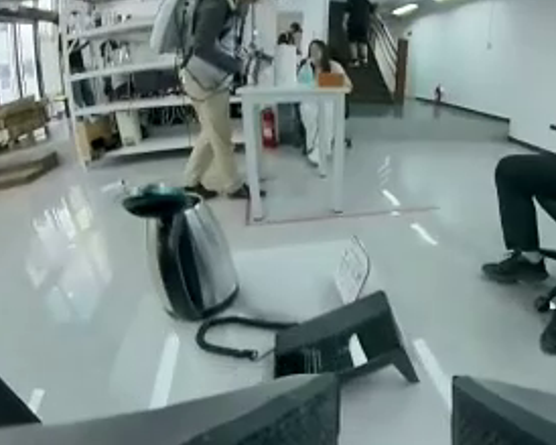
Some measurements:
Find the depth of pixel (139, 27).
~3.02 meters
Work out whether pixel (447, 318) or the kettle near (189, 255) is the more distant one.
pixel (447, 318)
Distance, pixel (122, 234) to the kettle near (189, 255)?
~1.68 meters
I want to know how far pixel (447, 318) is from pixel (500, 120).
~4.57 meters
